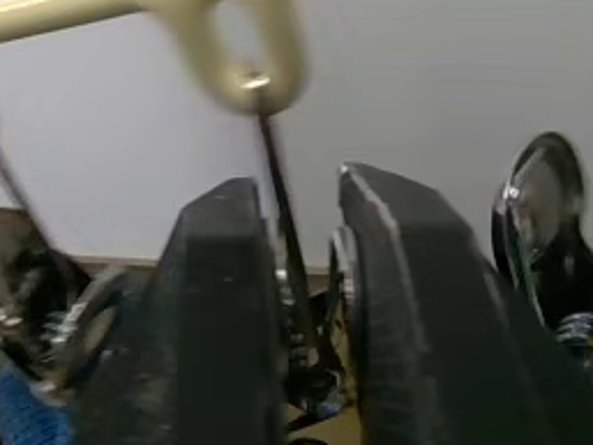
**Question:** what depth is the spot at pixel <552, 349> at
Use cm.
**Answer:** ~7.5 centimetres

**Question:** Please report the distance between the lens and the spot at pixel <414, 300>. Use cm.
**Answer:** ~7.5 centimetres

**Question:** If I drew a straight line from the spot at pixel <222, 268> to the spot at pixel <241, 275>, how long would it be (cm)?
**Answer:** ~0.2 centimetres

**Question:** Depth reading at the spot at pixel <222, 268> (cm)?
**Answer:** ~8.0 centimetres

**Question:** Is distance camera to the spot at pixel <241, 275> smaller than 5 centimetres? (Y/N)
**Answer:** N

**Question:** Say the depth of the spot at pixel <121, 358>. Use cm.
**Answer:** ~7.2 centimetres

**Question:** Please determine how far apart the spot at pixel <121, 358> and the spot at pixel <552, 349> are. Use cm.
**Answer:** ~3.4 centimetres

